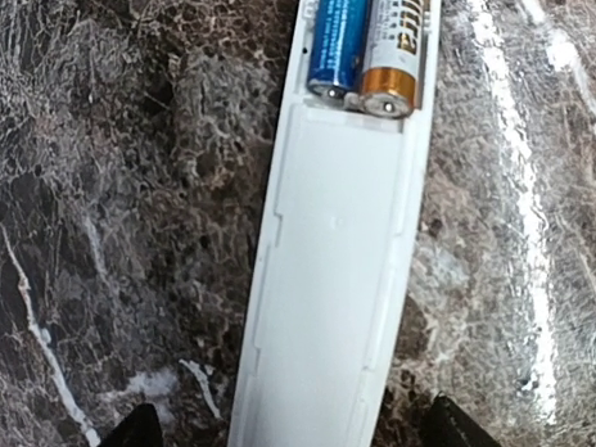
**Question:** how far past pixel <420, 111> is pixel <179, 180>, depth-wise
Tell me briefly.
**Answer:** Along the optical axis, pixel <179, 180> is offset behind pixel <420, 111> by 31 millimeters.

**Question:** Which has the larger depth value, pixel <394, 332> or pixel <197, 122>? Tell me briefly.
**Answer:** When pixel <394, 332> and pixel <197, 122> are compared by camera distance, the farther is pixel <197, 122>.

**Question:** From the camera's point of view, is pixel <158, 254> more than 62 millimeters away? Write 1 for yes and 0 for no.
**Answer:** 1

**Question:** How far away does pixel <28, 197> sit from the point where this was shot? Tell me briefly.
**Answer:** Relative to the camera, pixel <28, 197> sits at a depth of 118 millimeters.

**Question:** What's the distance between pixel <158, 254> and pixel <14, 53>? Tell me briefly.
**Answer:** The actual distance between pixel <158, 254> and pixel <14, 53> is close to 88 millimeters.

